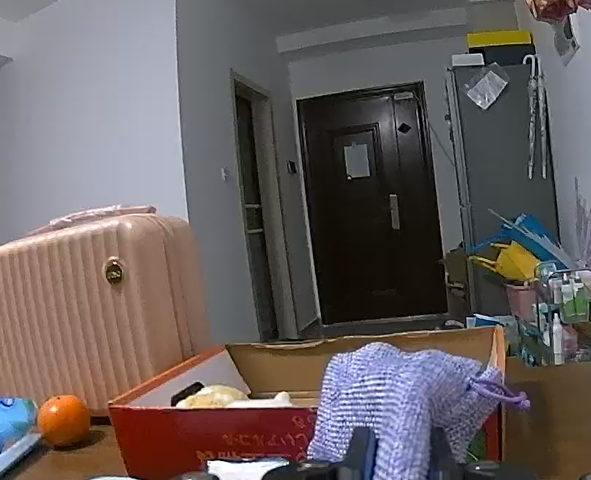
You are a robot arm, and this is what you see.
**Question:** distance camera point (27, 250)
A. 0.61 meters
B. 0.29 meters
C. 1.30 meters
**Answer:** A

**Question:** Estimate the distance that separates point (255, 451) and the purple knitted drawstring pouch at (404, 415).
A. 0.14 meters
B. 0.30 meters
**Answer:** B

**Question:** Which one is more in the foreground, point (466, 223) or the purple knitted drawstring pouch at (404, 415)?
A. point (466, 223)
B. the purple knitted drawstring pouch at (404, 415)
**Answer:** B

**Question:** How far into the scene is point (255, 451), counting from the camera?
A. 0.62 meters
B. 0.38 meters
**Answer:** B

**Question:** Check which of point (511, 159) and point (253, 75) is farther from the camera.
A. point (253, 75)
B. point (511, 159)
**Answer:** A

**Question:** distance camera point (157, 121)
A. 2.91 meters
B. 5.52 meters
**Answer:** A

